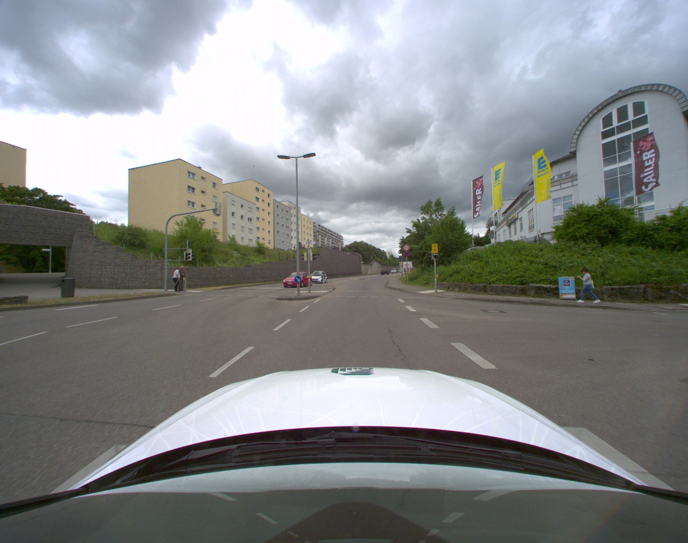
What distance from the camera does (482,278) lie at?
55.6 feet

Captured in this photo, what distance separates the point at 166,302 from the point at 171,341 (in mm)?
8452

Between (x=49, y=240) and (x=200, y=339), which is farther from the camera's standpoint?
(x=49, y=240)

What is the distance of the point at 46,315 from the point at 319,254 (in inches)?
1792

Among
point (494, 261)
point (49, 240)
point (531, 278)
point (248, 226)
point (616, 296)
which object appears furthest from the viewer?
point (248, 226)

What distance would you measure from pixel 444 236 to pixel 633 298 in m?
11.7

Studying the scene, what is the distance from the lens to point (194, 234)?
24.8 m

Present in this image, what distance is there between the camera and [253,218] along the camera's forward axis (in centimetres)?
6455

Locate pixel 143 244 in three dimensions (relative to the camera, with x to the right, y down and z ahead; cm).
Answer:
(-1886, -233, 2362)

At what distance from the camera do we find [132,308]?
1051 cm

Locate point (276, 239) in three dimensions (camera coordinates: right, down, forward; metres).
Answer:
(-22.03, -9.20, 78.88)

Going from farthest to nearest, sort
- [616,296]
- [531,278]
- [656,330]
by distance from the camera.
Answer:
[531,278], [616,296], [656,330]

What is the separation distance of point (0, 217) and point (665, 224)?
44327 mm

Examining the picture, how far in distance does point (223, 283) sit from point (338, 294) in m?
14.9

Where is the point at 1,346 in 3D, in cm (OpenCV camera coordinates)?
(-719, 157, 533)

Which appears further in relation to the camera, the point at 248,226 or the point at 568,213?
the point at 248,226

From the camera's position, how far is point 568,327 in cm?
696

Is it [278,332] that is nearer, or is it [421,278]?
[278,332]

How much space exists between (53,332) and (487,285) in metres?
18.8

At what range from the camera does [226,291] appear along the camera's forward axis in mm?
19239

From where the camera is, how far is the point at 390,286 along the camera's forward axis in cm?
2264

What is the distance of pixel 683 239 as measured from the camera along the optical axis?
1360cm

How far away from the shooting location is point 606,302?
452 inches
